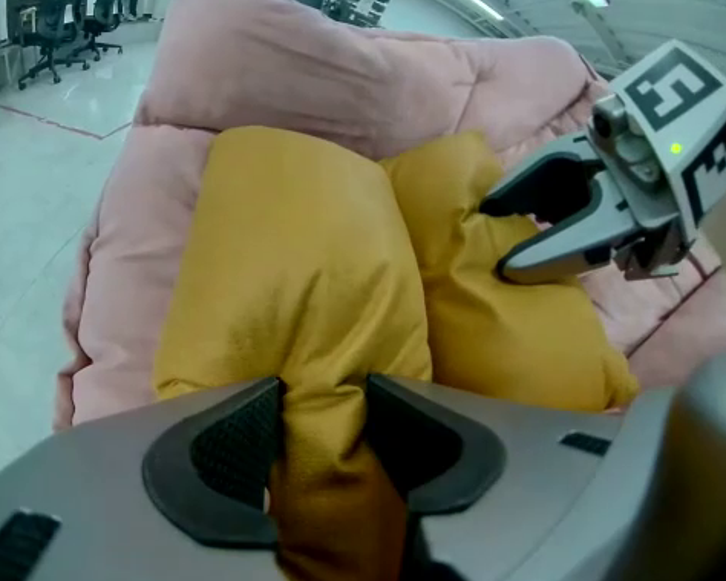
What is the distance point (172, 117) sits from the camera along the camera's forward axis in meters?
0.14

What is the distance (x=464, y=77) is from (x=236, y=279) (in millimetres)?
399

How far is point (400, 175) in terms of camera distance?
212 millimetres

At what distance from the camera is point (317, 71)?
164 mm

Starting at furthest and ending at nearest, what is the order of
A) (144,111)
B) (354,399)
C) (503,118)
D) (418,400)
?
(503,118)
(144,111)
(354,399)
(418,400)

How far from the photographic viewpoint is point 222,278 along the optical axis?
90 millimetres

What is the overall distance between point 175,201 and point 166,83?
0.419ft

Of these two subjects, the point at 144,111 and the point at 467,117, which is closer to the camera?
the point at 144,111

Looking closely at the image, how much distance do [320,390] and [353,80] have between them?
27.4 cm

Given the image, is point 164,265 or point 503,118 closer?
point 164,265

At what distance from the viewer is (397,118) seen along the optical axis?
236mm

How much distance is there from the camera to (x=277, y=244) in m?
0.10

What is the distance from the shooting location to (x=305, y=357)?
9.4 cm

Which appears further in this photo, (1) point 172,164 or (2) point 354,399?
(1) point 172,164

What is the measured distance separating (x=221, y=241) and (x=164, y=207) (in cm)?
9.7

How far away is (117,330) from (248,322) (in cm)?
9.8

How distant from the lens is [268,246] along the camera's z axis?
97 mm

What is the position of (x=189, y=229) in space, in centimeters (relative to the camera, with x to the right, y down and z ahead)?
(-12.8, -4.4, 13.8)

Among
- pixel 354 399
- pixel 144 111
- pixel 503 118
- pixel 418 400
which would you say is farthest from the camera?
pixel 503 118

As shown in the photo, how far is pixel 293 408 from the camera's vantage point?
3.46 inches

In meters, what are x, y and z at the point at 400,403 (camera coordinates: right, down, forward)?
(0.013, 0.038, 0.076)

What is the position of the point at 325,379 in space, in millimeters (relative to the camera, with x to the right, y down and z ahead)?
(-14, 35, 88)

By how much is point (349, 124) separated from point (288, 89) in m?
0.08
